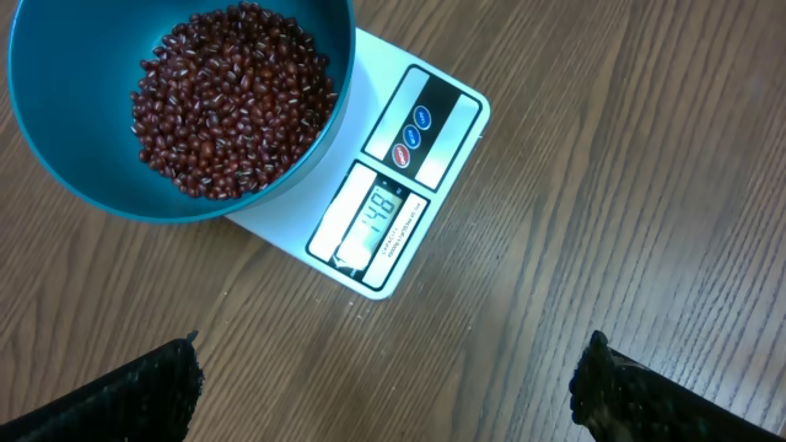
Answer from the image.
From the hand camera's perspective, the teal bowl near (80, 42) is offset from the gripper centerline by 66 mm up.
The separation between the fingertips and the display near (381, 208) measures 165 mm.
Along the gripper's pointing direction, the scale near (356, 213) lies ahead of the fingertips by 160 mm.
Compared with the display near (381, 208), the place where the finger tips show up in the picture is lower.
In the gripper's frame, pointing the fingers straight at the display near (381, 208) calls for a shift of 8 mm left and 32 mm down.
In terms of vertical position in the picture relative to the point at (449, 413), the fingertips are further up.
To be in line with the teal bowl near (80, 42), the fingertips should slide 170 mm left.
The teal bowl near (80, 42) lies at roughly 213 mm from the camera.
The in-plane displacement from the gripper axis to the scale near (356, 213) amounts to 24 mm left and 34 mm down.
